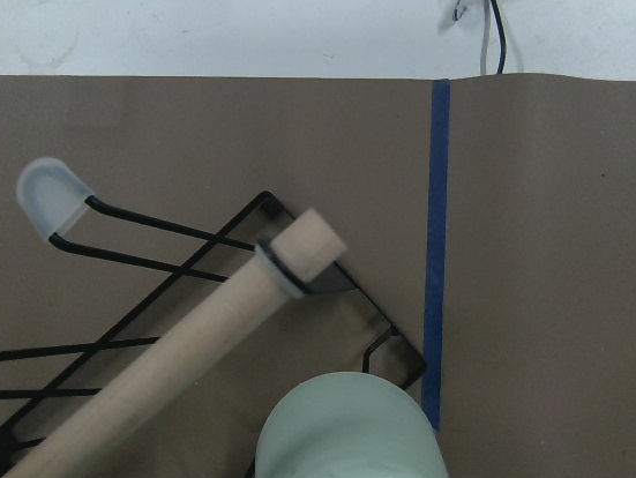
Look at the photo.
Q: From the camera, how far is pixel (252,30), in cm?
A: 44 centimeters
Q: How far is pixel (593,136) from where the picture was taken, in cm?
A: 30 centimeters
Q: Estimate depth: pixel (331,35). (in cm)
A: 43 centimeters
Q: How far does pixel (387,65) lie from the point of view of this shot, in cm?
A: 42 centimeters
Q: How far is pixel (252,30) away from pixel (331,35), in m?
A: 0.07 meters
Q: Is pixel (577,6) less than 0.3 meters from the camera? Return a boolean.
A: false
